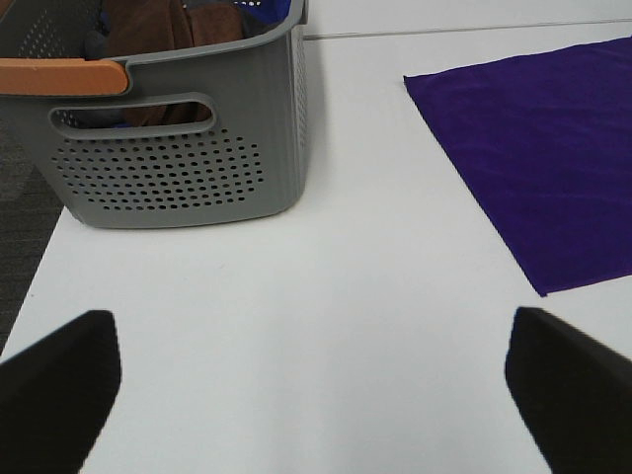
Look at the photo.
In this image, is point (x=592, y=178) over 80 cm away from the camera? No.
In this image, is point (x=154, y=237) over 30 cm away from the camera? Yes.
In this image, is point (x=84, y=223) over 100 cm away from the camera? No.
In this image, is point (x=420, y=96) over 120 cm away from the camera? No.
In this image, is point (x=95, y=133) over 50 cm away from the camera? No.
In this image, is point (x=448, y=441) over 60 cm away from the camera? No.
